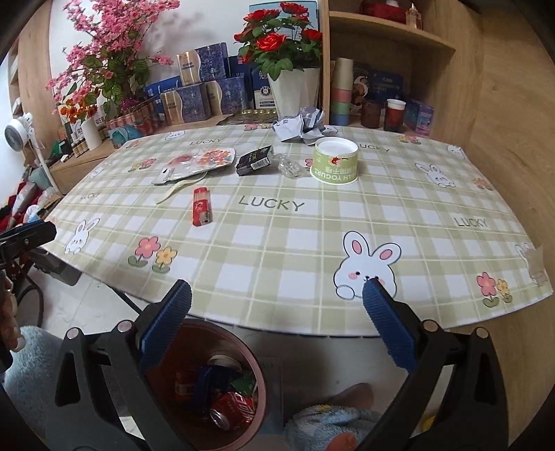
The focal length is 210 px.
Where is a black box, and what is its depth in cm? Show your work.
Location: (255, 160)
Opposite edges: (235, 169), (273, 152)
Span in the image = √((273 - 235)² + (169 - 152)²) = 42 px
Real span ≈ 7.1 cm
Distance from the camera = focal length · real span / span in the image = 210 · 7.1 / 42 = 35.5 cm
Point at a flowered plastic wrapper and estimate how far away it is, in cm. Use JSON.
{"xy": [198, 163], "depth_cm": 38.9}
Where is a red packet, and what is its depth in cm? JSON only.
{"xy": [201, 207], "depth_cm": 28.9}
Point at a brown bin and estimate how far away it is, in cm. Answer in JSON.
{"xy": [208, 377], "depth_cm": 35.2}
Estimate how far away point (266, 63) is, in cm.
45.9
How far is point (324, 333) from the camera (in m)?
0.17
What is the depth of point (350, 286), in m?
0.20
